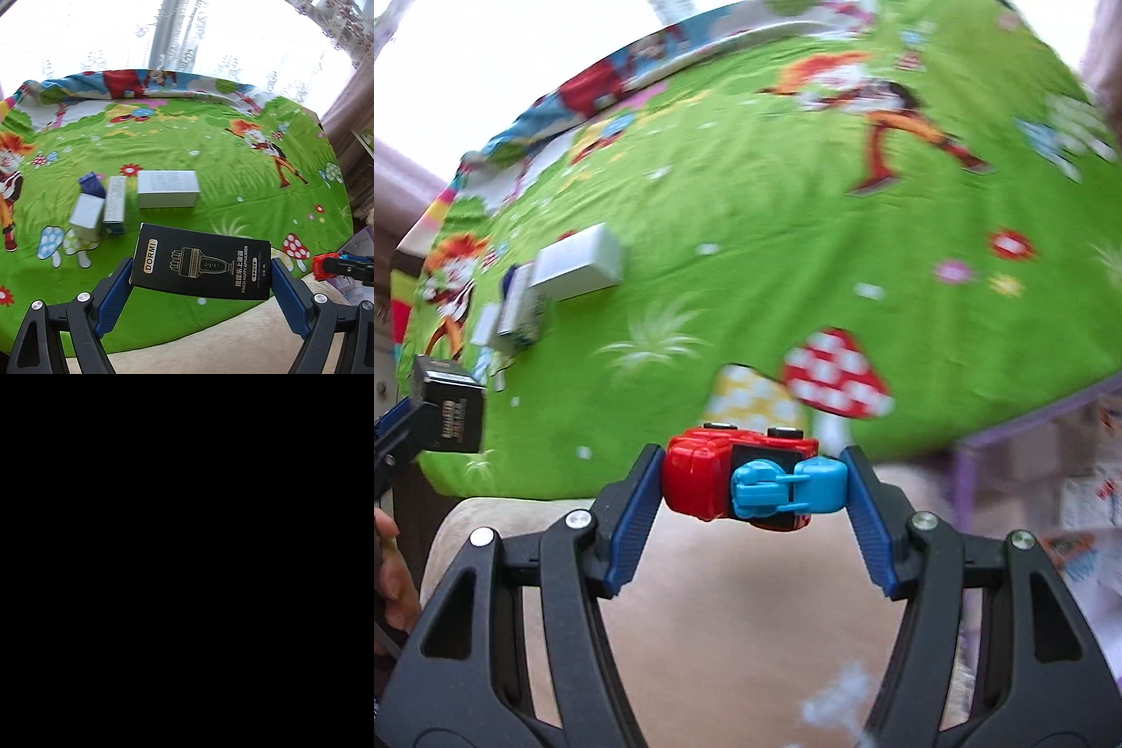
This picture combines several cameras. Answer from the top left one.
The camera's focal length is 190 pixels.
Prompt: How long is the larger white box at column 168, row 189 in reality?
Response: 84 mm

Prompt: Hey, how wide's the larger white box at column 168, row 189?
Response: 53 mm

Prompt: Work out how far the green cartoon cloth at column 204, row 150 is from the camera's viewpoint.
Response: 363 mm

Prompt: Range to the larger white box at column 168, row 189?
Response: 242 mm

